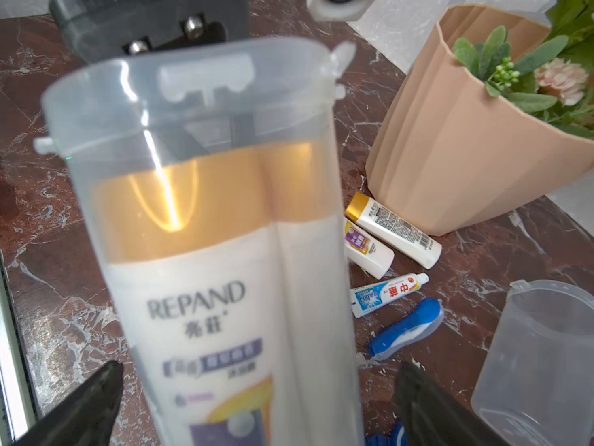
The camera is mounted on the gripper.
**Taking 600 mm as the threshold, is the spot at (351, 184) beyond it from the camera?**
nope

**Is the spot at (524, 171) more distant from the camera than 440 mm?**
nope

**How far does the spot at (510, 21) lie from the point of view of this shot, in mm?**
346

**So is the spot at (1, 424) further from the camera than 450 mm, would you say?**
nope

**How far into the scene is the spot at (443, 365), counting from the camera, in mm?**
322

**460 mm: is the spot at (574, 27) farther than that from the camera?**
nope

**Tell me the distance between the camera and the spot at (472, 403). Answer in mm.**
307

